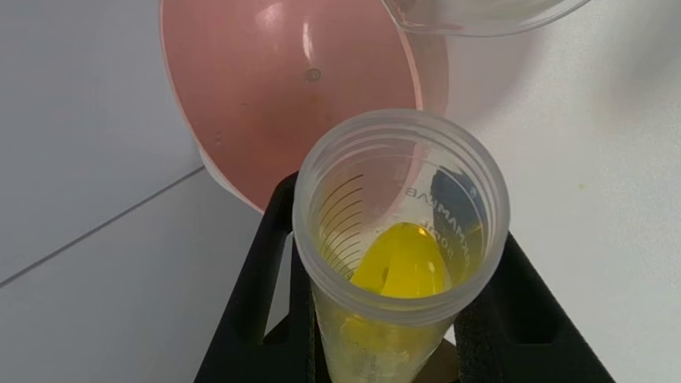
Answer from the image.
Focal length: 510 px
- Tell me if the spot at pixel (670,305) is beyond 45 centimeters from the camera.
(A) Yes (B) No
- B
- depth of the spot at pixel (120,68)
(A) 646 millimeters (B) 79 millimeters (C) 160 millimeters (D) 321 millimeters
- D
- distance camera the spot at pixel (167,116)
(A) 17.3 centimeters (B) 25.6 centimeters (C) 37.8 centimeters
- C
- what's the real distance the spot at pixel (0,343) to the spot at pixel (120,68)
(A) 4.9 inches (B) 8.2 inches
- B
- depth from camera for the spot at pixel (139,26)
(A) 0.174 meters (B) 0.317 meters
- B
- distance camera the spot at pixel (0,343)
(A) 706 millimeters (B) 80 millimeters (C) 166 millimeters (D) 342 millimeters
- D
